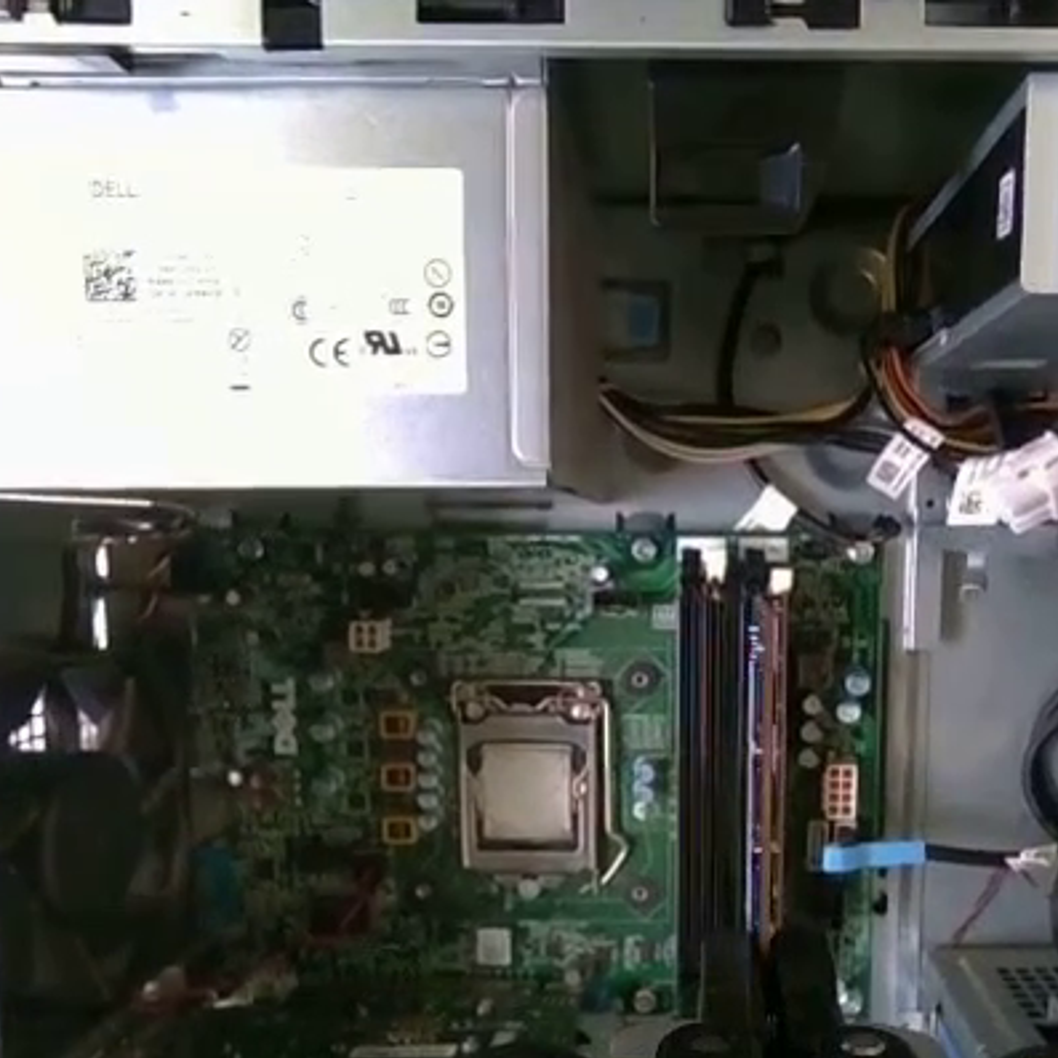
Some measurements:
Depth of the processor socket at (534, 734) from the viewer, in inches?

13.9 inches

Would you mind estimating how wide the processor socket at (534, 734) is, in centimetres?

4.8 centimetres

